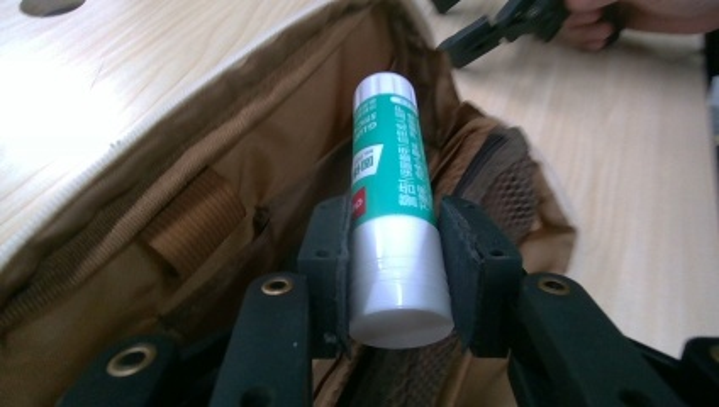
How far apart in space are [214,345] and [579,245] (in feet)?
0.657

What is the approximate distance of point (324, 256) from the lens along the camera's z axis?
0.249 ft

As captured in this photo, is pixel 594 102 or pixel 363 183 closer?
pixel 363 183

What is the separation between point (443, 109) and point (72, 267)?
6.85 inches

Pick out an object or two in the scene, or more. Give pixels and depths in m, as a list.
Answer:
- glue stick (390, 204): 0.095 m

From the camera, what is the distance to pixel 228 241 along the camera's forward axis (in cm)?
11.4

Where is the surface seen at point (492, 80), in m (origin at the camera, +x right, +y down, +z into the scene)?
(0.101, -0.093, 0.278)

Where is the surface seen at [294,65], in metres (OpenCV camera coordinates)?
(-0.021, -0.045, 0.118)

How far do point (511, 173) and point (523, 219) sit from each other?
0.025m

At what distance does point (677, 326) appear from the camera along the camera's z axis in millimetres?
180

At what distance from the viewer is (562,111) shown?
263mm

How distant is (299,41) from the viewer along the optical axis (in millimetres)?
116

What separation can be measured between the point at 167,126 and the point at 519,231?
0.510ft

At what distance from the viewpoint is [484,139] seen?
0.174 m

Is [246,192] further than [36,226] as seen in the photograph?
Yes

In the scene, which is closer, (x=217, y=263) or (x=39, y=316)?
(x=39, y=316)

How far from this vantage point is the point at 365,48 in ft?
0.481

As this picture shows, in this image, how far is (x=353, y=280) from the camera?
8.8 cm
